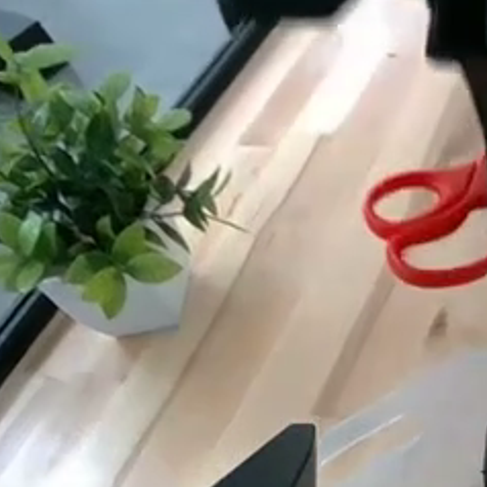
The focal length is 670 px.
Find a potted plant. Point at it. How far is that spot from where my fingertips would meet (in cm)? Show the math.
Where the fingertips would meet: pixel (405, 449), depth ≈ 11.0 cm
Potted plant: pixel (76, 201), depth ≈ 35.5 cm
Ahead = object depth − fingertip depth = 35.5 − 11.0 = 24.5 cm
Right of the fingertips ≈ -15.4 cm
Down from the fingertips ≈ -9.0 cm
Straight-line distance = √(ahead² + right² + down²) = √(24.5² + (-15.4)² + (-9.0)²) = 30.3 cm
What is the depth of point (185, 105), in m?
0.559
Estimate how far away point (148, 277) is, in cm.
33.2
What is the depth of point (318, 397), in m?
0.354
